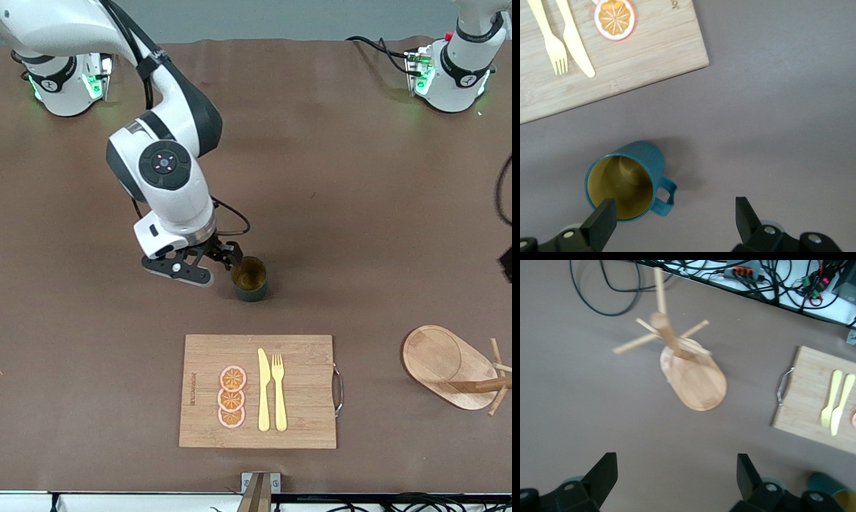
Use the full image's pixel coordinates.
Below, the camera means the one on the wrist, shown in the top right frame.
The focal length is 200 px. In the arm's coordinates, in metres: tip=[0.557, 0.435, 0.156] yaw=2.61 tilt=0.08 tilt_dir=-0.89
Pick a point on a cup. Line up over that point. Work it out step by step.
Cup: pixel (625, 184)
Going straight down, the gripper lands at: (689, 156)
Offset right in the image ≈ -0.096 m
Offset up in the image ≈ -0.042 m
Image right, in the arm's axes = (cos(yaw), sin(yaw)) = (cos(2.61), sin(2.61)) = (-0.862, 0.507)
Image up, in the arm's axes = (-sin(yaw), cos(yaw)) = (-0.507, -0.862)
Move = offset right × image right + offset up × image up = -0.096 × (-0.862, 0.507) + (-0.042) × (-0.507, -0.862) = (0.104, -0.012) m
Target = tip + move = (0.557, 0.435) + (0.104, -0.012) = (0.661, 0.423) m
Distance to move = √(0.104² + (-0.012)²) = 0.105 m
Already lined up (within 0.02 m)? 0.105 ≥ 0.02, so no
